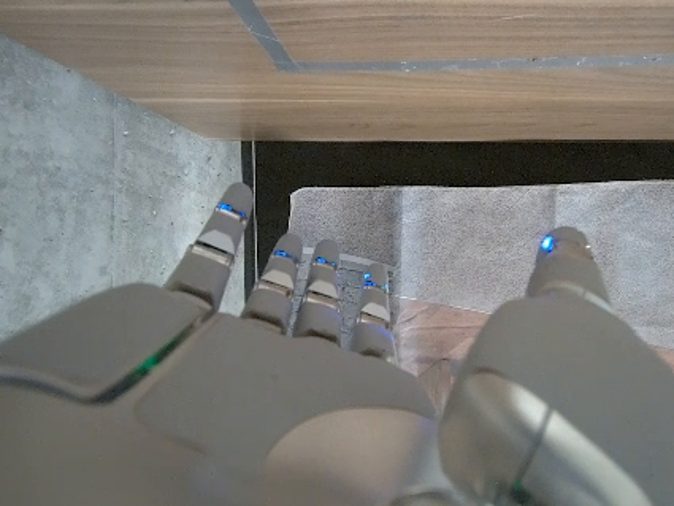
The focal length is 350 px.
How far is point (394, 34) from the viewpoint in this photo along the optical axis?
10.78 inches

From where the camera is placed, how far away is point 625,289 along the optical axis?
0.447 meters

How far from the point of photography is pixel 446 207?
0.502 metres

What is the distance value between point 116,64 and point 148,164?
0.151m

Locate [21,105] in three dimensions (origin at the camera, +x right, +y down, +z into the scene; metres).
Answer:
(-0.271, -0.120, 0.352)

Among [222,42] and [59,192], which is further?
[59,192]

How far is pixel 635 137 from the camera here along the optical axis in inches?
18.18

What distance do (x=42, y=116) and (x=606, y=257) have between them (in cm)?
67.0

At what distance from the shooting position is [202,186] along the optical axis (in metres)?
0.617

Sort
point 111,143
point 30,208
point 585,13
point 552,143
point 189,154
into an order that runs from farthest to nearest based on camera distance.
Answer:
1. point 189,154
2. point 552,143
3. point 111,143
4. point 30,208
5. point 585,13

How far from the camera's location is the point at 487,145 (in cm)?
51.8

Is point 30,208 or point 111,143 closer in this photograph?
point 30,208

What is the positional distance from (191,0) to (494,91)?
28.3 cm

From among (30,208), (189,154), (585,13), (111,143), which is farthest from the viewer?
(189,154)

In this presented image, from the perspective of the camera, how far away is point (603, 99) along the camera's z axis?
35.1 cm

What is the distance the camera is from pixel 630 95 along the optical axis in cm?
33.8

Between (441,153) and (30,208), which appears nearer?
(30,208)

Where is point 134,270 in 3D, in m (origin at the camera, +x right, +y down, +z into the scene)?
(-0.251, 0.020, 0.488)

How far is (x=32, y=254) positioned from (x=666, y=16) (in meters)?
0.555

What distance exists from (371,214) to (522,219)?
22.1 centimetres

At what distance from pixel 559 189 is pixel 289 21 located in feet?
1.337

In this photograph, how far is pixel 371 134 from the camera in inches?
20.48

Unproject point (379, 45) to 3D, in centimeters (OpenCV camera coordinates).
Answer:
(3.7, -16.1, 29.1)
